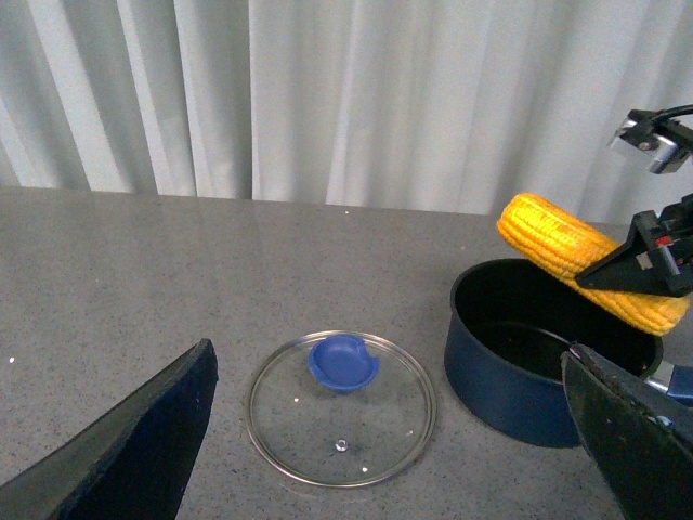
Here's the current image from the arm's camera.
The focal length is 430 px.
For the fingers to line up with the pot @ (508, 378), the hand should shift 11.5 cm to the right.
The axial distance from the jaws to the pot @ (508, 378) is 16.3 cm.
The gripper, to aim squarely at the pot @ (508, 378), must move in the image down.
